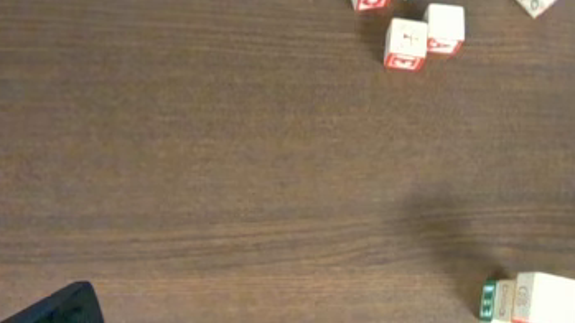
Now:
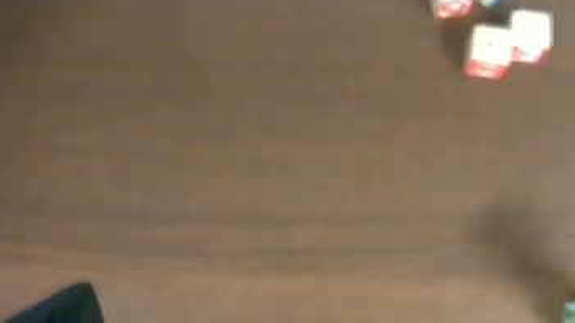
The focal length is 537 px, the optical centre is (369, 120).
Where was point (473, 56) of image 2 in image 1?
[391, 49]
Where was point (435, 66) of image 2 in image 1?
[355, 58]
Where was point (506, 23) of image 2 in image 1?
[423, 16]
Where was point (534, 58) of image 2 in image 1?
[450, 49]
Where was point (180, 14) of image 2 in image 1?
[88, 7]
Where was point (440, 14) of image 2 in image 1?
[359, 6]
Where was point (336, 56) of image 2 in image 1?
[255, 50]
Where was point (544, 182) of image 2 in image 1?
[461, 169]
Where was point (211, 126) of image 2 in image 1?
[125, 124]
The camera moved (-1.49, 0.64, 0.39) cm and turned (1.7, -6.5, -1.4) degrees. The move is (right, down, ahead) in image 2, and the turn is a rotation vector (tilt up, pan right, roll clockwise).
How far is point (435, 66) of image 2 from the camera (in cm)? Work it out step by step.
Match in image 1: (355, 58)
Lens distortion: small
With the camera's turn undone = (355, 58) rotated by (-1.7, 6.5, 1.4) degrees = (417, 74)
Shift in x = 417 - 435 = -18 px
Pixels from centre = 417 - 369 = 48 px
Depth = (focal length * move right - pixels from centre * move ahead) / shift = (537 * (-1.49) - 48 * 0.39) / (-18) = (-800.13 - 18.72) / (-18) = -818.85 / (-18) = 45.5 cm
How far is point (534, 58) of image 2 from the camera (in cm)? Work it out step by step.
Match in image 1: (450, 49)
Lens distortion: small
With the camera's turn undone = (450, 49) rotated by (-1.7, 6.5, 1.4) degrees = (515, 66)
Shift in x = 515 - 534 = -19 px
Pixels from centre = 515 - 369 = 146 px
Depth = (focal length * move right - pixels from centre * move ahead) / shift = (537 * (-1.49) - 146 * 0.39) / (-19) = (-800.13 - 56.94) / (-19) = -857.07 / (-19) = 45.1 cm
